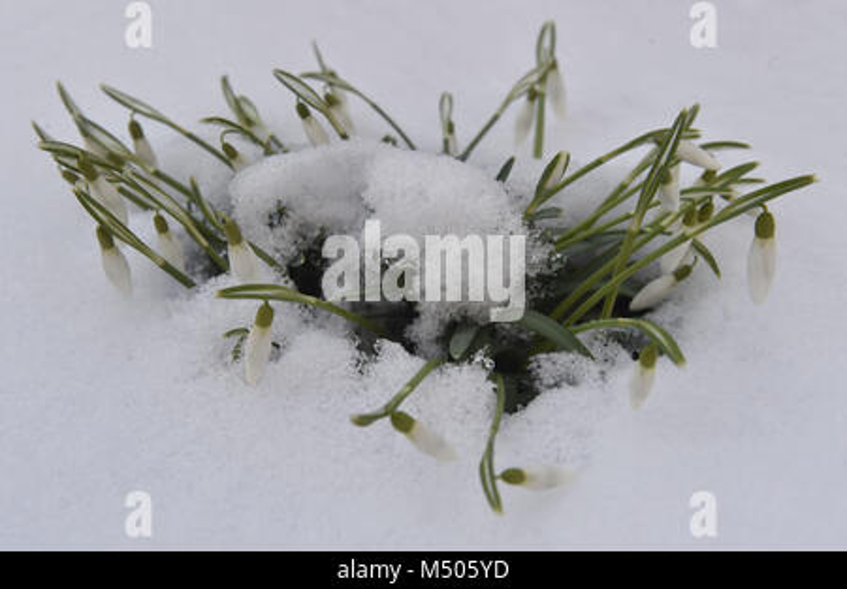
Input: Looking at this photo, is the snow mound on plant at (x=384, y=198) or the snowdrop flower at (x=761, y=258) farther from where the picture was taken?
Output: The snow mound on plant
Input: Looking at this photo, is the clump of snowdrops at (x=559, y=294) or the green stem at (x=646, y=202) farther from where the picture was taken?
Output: The clump of snowdrops
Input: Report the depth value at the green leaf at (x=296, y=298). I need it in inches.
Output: 12.0 inches
